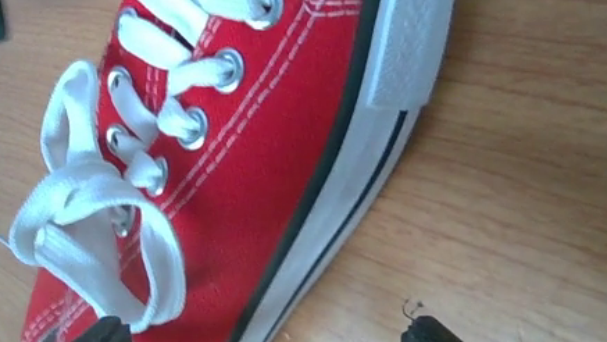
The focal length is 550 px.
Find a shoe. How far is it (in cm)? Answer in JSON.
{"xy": [236, 131], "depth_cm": 12.2}
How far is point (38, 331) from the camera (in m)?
0.162
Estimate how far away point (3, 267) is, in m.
0.288
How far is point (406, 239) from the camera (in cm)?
14.2
